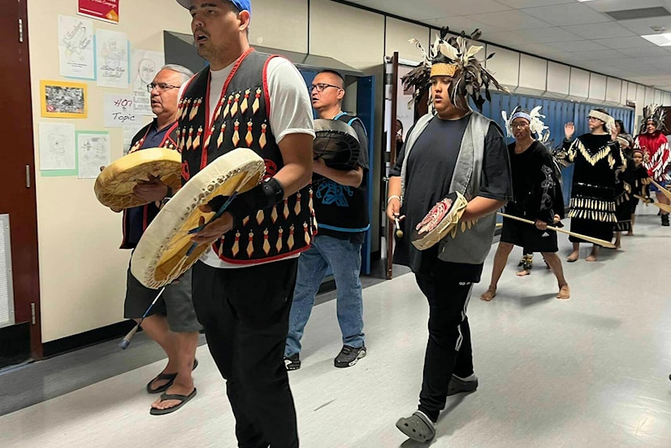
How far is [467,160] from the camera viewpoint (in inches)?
88.1

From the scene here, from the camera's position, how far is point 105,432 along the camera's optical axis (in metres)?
2.43

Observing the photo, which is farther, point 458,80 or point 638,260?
point 638,260

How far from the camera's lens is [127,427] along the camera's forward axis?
247 cm

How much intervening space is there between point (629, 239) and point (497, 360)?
492cm

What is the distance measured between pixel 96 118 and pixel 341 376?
2104 millimetres

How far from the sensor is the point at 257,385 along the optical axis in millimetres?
1649

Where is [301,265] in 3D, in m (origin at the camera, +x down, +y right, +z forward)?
(0.22, -0.18, 3.04)

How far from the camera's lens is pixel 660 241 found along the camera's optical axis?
697 centimetres

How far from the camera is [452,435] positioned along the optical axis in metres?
2.41

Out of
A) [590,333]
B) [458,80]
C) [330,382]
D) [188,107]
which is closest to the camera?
[188,107]

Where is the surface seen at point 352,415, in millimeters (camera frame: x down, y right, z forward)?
(877, 77, 2569)

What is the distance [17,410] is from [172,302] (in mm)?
902

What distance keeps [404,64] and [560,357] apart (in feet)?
10.6

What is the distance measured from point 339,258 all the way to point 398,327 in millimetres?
1000

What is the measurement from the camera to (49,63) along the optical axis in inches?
123

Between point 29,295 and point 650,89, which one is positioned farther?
point 650,89

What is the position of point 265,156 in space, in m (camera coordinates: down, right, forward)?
(-0.19, -0.20, 1.57)

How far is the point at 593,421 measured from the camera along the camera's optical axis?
2.54 meters

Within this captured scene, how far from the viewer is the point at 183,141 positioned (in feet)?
5.52

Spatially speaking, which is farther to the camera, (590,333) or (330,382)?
(590,333)

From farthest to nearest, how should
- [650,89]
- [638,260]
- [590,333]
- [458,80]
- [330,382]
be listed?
[650,89] → [638,260] → [590,333] → [330,382] → [458,80]

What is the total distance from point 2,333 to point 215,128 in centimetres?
232
